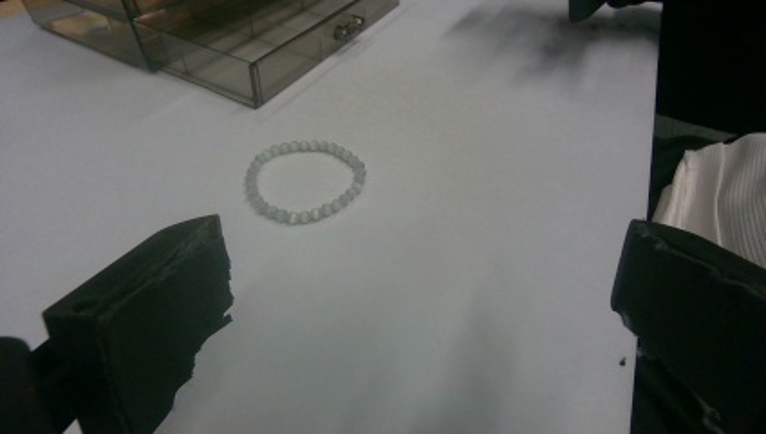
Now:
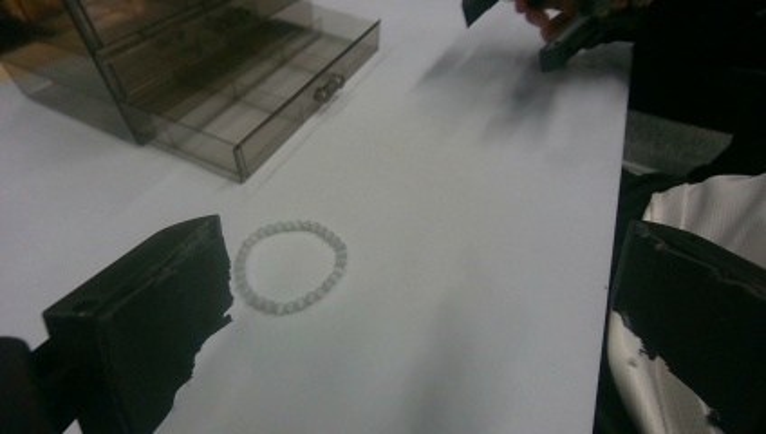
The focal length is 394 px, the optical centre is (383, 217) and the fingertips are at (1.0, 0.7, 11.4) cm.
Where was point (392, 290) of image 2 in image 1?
[414, 208]
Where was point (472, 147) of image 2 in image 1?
[500, 91]
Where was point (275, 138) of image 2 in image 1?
[291, 72]
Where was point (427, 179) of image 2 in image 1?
[452, 115]
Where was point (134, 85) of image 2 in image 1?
[151, 10]
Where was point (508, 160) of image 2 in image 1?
[538, 103]
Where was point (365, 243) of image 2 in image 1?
[385, 165]
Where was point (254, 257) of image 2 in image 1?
[266, 172]
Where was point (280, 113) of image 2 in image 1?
[299, 41]
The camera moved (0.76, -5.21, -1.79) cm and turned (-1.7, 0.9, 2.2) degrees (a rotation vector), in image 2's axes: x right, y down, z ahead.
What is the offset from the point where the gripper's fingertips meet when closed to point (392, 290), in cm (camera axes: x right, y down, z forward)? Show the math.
In image 1: (414, 208)
Lens distortion: small
Corrected for the turn = (414, 208) rotated by (1.7, -0.9, -2.2) degrees = (407, 195)
Disparity in y = 195 − 290 = -95 px
Pixels from centre = 195 − 217 = -22 px
Depth = (focal length × move down − pixels from centre × move ahead) ÷ disparity = (394 × (-5.21) − (-22) × (-1.79)) ÷ (-95) = (-2052.74 − 39.38) ÷ (-95) = -2092.12 ÷ (-95) = 22.0 cm
Right of the camera = (x − centre x) × depth ÷ focal length = (392 − 383) × 22.0 ÷ 394 = 0.5 cm
Down from the camera = (y − centre y) × depth ÷ focal length = (290 − 217) × 22.0 ÷ 394 = 4.1 cm
Offset = (right, down, depth) − fingertips = (0.5, 4.1, 22.0) − (1.0, 0.7, 11.4) = (-0.5, 3.4, 10.6) cm
Between the fingers? no
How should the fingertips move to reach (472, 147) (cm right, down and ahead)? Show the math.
In image 1: (500, 91)
Lens distortion: small
Corrected for the turn = (500, 91) rotated by (1.7, -0.9, -2.2) degrees = (489, 74)
Disparity in y = 74 − 147 = -73 px
Pixels from centre = 74 − 217 = -143 px
Depth = (focal length × move down − pixels from centre × move ahead) ÷ disparity = (394 × (-5.21) − (-143) × (-1.79)) ÷ (-73) = (-2052.74 − 255.97) ÷ (-73) = -2308.71 ÷ (-73) = 31.6 cm
Right of the camera = (x − centre x) × depth ÷ focal length = (472 − 383) × 31.6 ÷ 394 = 7.1 cm
Down from the camera = (y − centre y) × depth ÷ focal length = (147 − 217) × 31.6 ÷ 394 = -5.6 cm
Offset = (right, down, depth) − fingertips = (7.1, -5.6, 31.6) − (1.0, 0.7, 11.4) = (6.1, -6.3, 20.2) cm
Between the fingers? no
